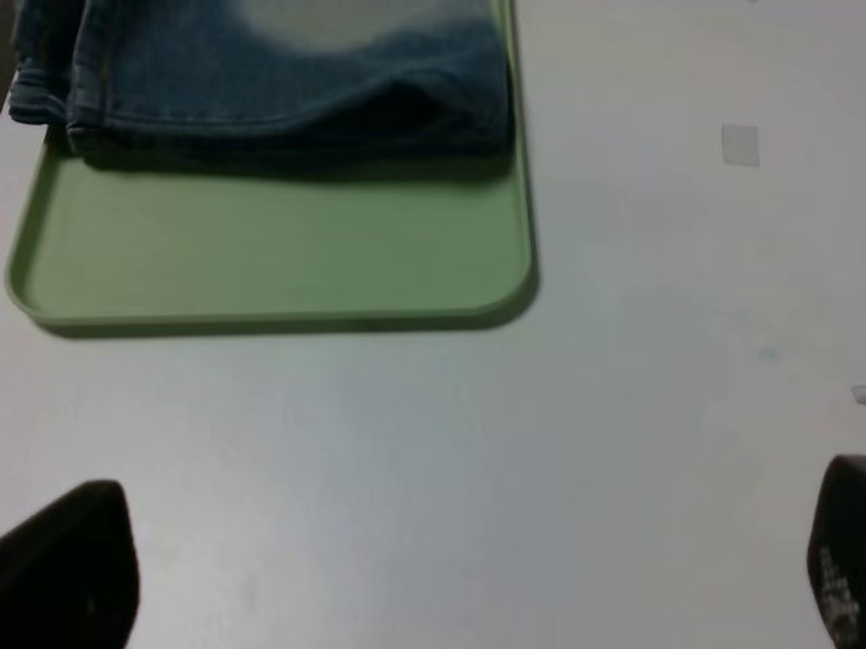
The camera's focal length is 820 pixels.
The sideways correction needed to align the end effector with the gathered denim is 13 cm to the left.
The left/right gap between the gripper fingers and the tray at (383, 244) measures 3 cm to the left.
